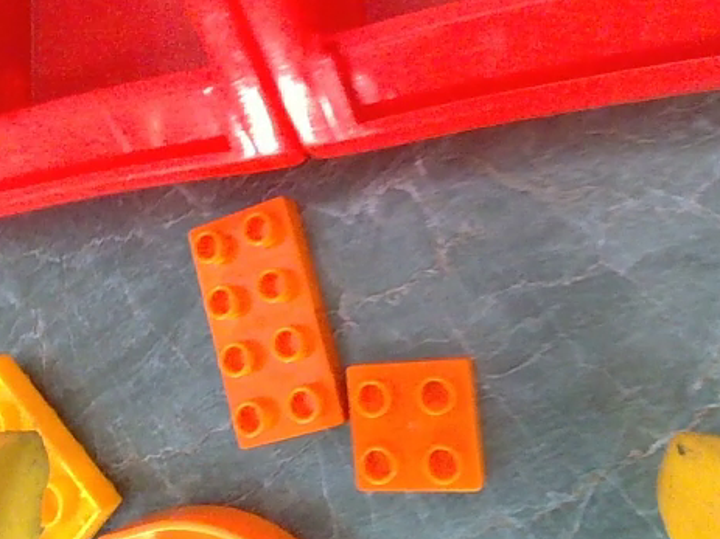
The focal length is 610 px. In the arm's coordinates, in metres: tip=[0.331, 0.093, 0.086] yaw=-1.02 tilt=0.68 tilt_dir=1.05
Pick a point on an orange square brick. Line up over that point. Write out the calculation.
Orange square brick: pixel (414, 409)
Spot straight below the gripper: (442, 409)
Offset right in the picture ≈ -0.007 m
Offset up in the picture ≈ 0.000 m
Picture right, in the arm's axes = (cos(yaw), sin(yaw)) = (cos(-1.02), sin(-1.02)) = (0.523, -0.852)
Picture up, in the arm's axes = (-sin(yaw), cos(yaw)) = (0.852, 0.523)
Move = offset right × picture right + offset up × picture up = -0.007 × (0.523, -0.852) + 0.000 × (0.852, 0.523) = (-0.004, 0.006) m
Goal = tip + move = (0.331, 0.093) + (-0.004, 0.006) = (0.327, 0.099) m
Distance to move = √((-0.004)² + 0.006²) = 0.007 m
Already lined up (within 0.02 m)? 0.007 < 0.02, so yes
